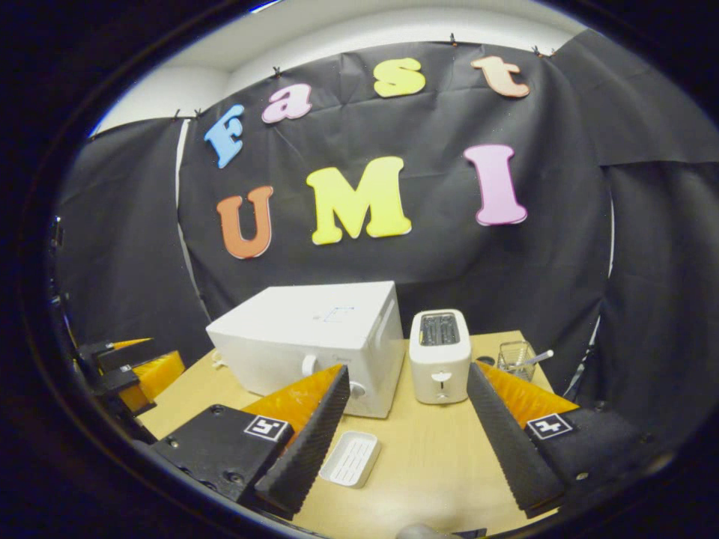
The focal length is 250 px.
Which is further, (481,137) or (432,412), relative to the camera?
(481,137)

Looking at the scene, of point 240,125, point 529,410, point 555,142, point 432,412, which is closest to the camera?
point 529,410

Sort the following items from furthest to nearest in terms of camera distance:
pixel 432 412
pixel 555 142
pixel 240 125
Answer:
pixel 240 125 → pixel 555 142 → pixel 432 412

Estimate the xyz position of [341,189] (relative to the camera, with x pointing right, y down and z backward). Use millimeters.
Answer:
(-73, -320, -801)

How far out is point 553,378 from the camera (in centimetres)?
67.9

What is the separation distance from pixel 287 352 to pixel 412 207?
603 mm

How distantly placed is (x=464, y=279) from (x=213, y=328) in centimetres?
74.4

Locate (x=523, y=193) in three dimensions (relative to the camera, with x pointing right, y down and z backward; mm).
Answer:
(498, -280, -583)

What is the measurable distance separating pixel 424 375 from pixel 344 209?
64.6cm

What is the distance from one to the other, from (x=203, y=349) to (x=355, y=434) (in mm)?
1003

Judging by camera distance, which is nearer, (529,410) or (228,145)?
(529,410)

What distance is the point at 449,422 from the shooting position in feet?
1.19

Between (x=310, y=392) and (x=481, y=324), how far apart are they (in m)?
0.78

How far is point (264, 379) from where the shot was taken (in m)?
0.47

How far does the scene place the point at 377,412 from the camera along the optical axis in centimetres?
39.0

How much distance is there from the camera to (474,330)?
0.75 m

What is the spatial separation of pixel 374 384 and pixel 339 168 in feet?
2.49

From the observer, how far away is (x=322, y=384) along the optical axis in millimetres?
118

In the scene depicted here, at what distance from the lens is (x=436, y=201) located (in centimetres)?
70.4

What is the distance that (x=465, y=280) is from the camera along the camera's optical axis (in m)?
0.72

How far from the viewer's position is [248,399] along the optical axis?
1.682 ft

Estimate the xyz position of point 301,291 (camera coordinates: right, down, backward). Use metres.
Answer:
(-0.163, 0.068, -0.649)

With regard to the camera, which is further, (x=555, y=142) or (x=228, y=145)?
(x=228, y=145)
